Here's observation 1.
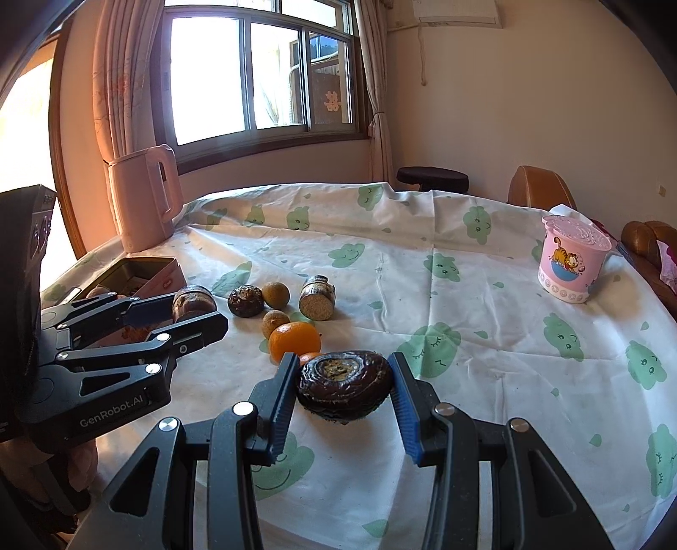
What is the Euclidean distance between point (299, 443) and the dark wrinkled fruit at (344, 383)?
79 millimeters
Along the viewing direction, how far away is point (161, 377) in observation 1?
83 millimeters
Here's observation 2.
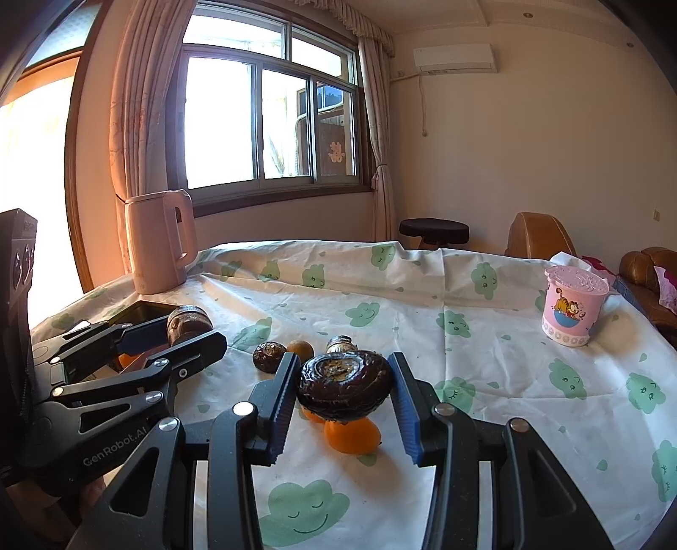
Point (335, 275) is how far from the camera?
433 millimeters
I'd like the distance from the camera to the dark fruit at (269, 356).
246 millimeters
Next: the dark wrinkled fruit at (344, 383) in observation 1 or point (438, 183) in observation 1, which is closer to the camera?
the dark wrinkled fruit at (344, 383) in observation 1
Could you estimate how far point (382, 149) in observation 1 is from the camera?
2051 millimeters
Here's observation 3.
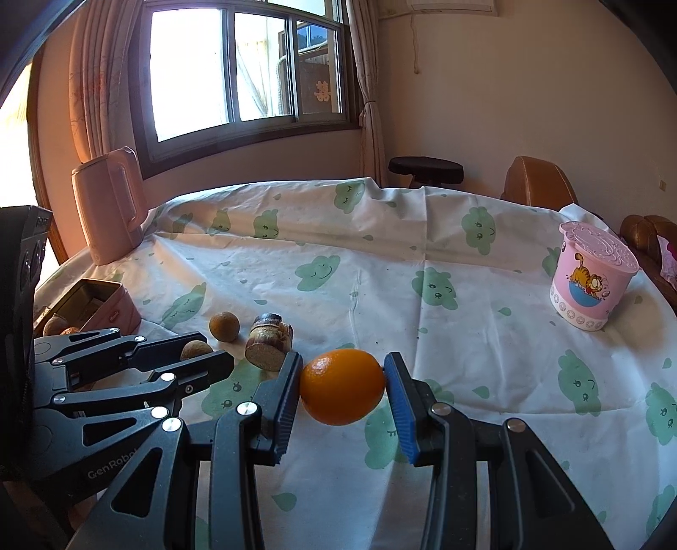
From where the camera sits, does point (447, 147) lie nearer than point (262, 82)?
no
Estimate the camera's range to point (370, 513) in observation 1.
99 millimeters
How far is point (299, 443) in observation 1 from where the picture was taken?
139 millimeters
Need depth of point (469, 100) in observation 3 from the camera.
1539 millimeters
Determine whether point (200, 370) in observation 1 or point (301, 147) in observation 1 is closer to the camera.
point (200, 370) in observation 1
